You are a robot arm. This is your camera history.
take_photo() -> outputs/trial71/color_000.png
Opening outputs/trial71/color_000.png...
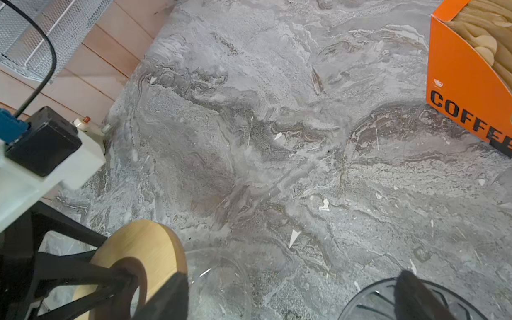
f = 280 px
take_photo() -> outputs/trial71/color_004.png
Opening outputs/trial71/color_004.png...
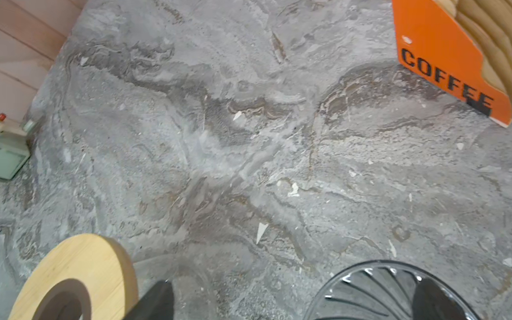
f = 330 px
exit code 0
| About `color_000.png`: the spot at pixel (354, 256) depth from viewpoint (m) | 0.282 |
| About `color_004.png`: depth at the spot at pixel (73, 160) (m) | 0.537 |
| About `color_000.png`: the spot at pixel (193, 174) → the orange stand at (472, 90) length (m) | 0.377 |
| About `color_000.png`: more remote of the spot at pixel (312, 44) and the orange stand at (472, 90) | spot at pixel (312, 44) |
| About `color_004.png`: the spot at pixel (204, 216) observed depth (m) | 0.381 |
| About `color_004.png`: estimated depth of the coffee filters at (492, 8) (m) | 0.203 |
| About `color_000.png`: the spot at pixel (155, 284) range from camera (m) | 0.238 |
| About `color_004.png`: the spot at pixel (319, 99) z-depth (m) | 0.348 |
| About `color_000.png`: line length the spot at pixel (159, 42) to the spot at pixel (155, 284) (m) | 0.613 |
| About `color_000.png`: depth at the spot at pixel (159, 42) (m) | 0.704 |
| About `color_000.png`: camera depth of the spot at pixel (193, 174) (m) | 0.454 |
